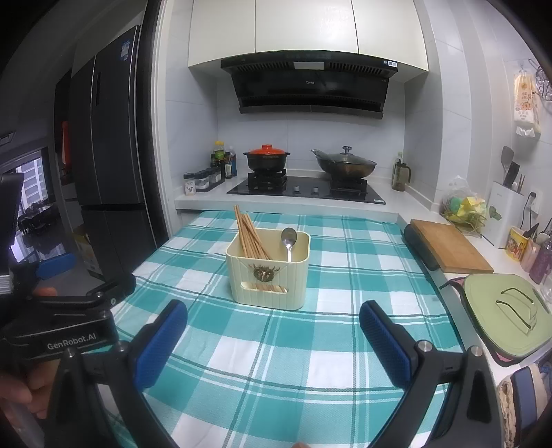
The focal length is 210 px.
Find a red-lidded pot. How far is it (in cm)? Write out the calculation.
Position in the image: (267, 158)
Endpoints: (247, 158), (286, 157)
Span in pixels = √((286 - 247)² + (158 - 157)²) = 39 px
Real span ≈ 20.2 cm
Depth = focal length × real span / span in pixels = 210 × 20.2 / 39 = 108.8 cm
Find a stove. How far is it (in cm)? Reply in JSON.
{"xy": [275, 184], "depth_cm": 106.9}
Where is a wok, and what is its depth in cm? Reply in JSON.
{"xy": [344, 165], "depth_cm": 90.2}
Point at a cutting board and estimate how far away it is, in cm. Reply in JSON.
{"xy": [451, 257], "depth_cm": 42.1}
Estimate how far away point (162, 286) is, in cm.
48.4
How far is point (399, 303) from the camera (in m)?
0.413
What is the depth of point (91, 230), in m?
1.172
